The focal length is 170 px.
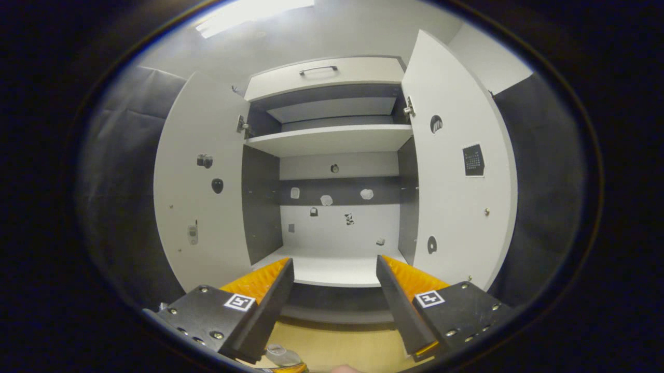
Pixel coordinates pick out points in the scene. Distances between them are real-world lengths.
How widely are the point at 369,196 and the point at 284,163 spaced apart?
15.85 inches

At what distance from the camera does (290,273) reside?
12.9 centimetres

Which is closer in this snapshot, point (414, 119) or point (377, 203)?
point (414, 119)

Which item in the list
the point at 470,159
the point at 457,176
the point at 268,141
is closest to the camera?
the point at 470,159

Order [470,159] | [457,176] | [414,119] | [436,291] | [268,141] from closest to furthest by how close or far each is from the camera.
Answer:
[436,291]
[470,159]
[457,176]
[414,119]
[268,141]

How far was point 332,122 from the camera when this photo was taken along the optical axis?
2.157 ft

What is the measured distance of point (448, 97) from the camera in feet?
0.530

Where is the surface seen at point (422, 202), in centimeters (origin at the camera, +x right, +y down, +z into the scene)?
(20.0, 3.0, 33.3)

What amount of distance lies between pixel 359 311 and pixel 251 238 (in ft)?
1.636

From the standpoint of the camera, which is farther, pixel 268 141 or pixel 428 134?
pixel 268 141

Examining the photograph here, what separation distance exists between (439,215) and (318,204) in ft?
1.670

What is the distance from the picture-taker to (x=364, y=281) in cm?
40.3

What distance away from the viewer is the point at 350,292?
0.589 metres

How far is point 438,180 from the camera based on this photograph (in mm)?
254

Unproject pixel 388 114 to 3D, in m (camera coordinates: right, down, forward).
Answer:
(0.230, -0.357, 0.598)

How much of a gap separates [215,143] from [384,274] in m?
0.412

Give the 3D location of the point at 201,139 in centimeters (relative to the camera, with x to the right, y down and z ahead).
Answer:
(-27.3, -12.0, 24.9)

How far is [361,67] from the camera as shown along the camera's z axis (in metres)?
0.360

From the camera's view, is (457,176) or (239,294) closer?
(239,294)

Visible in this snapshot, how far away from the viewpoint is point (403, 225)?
1.838ft

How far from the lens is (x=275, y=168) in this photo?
26.36 inches

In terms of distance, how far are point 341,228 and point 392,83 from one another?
0.632 m

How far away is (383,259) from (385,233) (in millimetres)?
561
